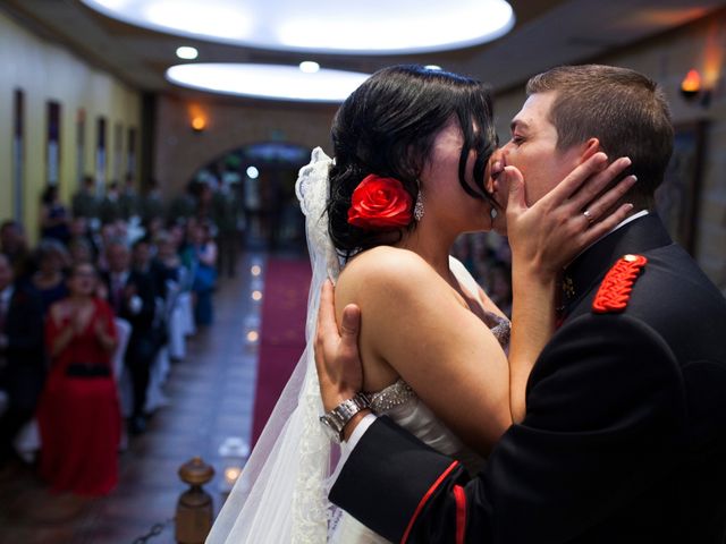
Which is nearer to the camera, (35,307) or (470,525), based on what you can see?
(470,525)

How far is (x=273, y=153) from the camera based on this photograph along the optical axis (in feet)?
68.1

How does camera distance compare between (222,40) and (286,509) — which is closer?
(286,509)

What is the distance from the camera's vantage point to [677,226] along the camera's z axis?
7.85m

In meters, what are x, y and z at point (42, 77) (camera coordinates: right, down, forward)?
(-4.31, -2.62, 11.18)

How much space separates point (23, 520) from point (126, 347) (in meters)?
1.77

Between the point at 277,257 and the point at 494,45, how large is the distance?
41.4 ft

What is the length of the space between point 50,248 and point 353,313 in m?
5.16

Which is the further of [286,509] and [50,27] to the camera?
[50,27]

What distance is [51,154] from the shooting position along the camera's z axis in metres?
11.8

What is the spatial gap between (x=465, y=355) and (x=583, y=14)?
6090 millimetres

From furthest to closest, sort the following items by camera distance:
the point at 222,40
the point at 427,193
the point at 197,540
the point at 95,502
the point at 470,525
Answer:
the point at 222,40, the point at 95,502, the point at 197,540, the point at 427,193, the point at 470,525

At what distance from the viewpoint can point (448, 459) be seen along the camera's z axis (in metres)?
1.57

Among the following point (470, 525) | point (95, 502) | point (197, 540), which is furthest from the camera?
point (95, 502)

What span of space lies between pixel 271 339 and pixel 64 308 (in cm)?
527

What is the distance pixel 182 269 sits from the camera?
939 cm

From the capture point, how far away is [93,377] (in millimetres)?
5848

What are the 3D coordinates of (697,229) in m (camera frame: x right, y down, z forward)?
(3.03, -0.39, 7.53)

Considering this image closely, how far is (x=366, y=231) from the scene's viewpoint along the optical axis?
6.26 feet

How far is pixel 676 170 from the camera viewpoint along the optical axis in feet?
25.9

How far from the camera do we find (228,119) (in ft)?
63.8

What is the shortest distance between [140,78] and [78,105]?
225cm

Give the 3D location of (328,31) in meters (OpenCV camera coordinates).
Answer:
(-0.40, -2.77, 9.56)
